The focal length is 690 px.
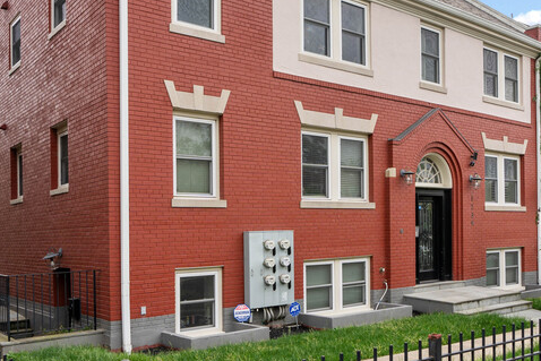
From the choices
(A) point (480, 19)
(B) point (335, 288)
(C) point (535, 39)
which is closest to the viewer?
(B) point (335, 288)

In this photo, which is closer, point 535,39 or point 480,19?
point 480,19

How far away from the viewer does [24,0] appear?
610 inches

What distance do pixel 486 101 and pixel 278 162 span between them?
7628mm

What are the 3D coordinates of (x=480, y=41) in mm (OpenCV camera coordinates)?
(5531, -3681, 17981)

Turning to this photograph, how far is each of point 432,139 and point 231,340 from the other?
7411 mm

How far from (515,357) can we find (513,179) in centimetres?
1485

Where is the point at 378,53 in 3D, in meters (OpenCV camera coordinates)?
(2.39, -2.81, 15.12)

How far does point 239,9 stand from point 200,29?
3.29ft

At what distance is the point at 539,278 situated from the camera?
65.0 ft

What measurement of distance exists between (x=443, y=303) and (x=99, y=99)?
325 inches

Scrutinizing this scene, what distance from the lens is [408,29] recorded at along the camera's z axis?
52.0ft

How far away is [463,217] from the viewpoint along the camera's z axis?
17.2 metres

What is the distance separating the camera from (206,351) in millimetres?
10590

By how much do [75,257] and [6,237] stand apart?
485 cm

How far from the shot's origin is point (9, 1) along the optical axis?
16.5 meters

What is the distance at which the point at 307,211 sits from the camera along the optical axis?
45.1 ft

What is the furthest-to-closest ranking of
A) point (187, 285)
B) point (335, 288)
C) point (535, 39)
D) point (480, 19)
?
point (535, 39)
point (480, 19)
point (335, 288)
point (187, 285)

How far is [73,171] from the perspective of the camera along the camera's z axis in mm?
12664

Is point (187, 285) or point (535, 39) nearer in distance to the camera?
point (187, 285)

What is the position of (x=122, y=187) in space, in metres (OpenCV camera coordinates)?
(-2.37, 0.09, 11.24)

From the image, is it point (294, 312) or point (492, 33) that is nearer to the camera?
point (294, 312)

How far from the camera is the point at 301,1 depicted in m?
13.7
